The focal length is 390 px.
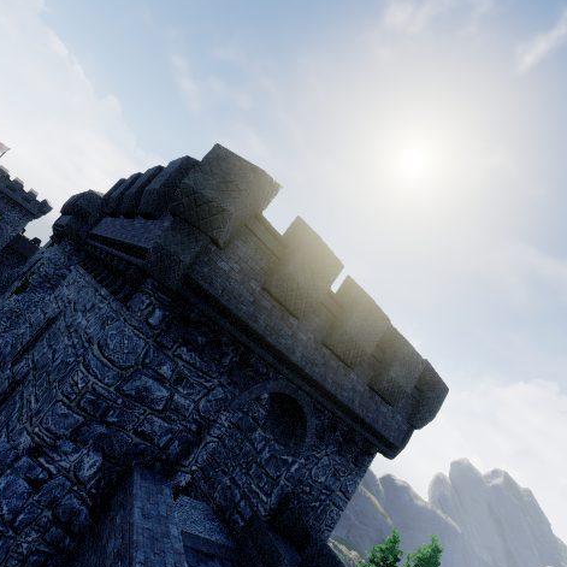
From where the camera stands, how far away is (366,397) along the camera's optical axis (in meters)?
11.8

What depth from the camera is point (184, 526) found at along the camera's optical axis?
9783 mm

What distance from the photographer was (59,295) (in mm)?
14540

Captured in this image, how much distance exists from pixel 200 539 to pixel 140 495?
3.42 meters

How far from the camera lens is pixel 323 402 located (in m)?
10.9

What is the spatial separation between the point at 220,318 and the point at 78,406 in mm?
3291

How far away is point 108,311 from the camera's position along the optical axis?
9394mm

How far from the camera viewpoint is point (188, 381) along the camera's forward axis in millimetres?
9044

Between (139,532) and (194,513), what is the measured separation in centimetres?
536

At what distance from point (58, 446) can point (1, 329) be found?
19268mm

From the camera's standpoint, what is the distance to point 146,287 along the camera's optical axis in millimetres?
8752

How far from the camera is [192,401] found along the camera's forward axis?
9.17 meters

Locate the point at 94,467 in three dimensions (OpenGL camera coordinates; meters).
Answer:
(-3.84, -3.75, -7.98)

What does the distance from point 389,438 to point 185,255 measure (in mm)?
9234

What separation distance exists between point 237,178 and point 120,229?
594 cm

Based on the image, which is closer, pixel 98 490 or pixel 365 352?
pixel 98 490

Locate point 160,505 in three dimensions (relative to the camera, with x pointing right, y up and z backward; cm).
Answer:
(-238, -431, -759)

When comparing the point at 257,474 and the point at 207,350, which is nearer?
the point at 207,350

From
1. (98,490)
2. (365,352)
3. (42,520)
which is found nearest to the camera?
(42,520)

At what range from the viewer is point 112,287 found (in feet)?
32.5

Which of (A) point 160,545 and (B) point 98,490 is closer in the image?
(A) point 160,545

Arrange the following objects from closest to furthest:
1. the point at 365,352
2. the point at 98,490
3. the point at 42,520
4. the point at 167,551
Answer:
1. the point at 167,551
2. the point at 42,520
3. the point at 98,490
4. the point at 365,352

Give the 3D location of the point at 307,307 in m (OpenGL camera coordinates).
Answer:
(0.60, -0.60, -9.51)
